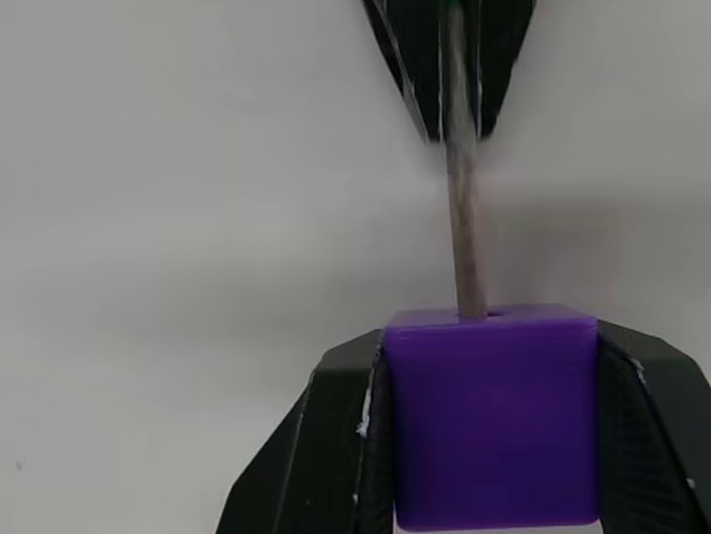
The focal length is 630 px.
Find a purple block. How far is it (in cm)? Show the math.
Location: (495, 392)
Edges: (489, 316), (499, 527)
Size in the image = √((499 − 489)² + (527 − 316)²) = 211 px
Real size ≈ 2.8 cm
Distance = focal length × real size ÷ size in the image = 630 × 2.8 ÷ 211 = 8.4 cm
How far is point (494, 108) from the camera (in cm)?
9.5
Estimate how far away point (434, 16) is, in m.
0.09
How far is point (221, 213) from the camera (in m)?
0.11
